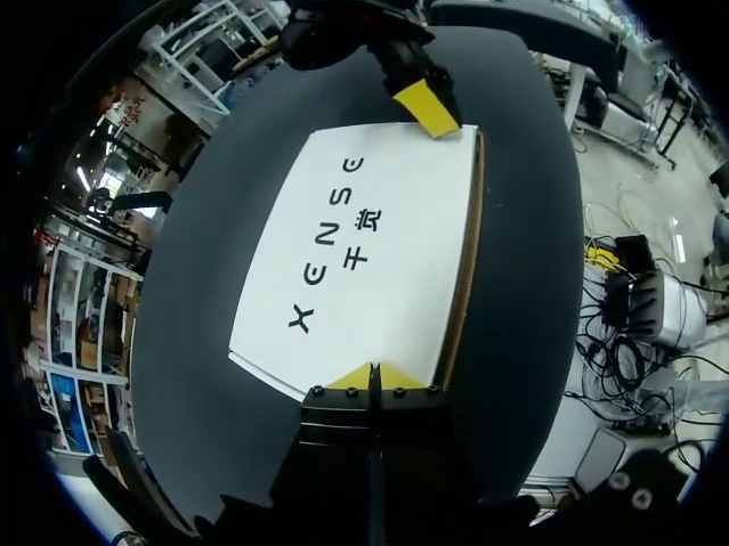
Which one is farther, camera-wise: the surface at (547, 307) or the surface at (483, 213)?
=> The surface at (483, 213)
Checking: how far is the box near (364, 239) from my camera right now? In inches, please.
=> Around 5.3 inches
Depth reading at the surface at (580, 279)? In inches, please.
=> Around 4.6 inches
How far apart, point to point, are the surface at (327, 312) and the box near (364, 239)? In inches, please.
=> Around 1.8 inches
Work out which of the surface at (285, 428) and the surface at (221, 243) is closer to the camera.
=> The surface at (285, 428)
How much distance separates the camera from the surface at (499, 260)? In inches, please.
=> Around 5.7 inches
